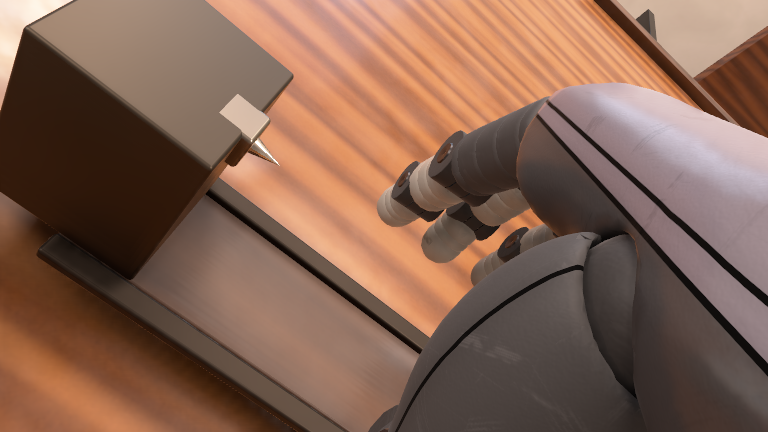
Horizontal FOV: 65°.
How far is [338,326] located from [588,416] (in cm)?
28.6

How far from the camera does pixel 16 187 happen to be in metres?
0.269

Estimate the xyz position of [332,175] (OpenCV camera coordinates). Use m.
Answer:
(-0.039, -0.031, 0.459)

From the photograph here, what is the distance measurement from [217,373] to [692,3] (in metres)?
4.051

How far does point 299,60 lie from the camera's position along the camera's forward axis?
0.506m

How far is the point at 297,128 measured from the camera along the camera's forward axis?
0.463m

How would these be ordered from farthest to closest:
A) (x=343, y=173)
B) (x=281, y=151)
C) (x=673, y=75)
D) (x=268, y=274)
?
(x=673, y=75) → (x=343, y=173) → (x=281, y=151) → (x=268, y=274)

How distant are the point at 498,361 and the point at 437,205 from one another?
10.4 cm

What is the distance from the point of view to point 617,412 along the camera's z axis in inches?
2.86

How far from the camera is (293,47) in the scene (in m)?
0.511

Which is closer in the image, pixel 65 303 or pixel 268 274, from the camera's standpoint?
pixel 65 303

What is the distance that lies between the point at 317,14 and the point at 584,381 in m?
0.533

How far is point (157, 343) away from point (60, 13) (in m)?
0.169

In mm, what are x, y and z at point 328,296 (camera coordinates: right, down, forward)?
(-33, 48, 359)

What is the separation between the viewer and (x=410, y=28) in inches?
25.58

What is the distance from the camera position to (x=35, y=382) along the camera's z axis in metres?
0.273

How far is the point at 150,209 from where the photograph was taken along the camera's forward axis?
25.1 cm

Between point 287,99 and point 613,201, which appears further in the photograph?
point 287,99

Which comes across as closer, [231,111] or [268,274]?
[231,111]

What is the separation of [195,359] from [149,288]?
0.137 feet

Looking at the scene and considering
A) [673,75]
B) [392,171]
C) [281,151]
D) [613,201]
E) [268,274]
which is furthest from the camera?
[673,75]

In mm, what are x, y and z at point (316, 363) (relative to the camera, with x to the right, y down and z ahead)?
(-37, 81, 331)

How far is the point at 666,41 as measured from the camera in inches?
148.61
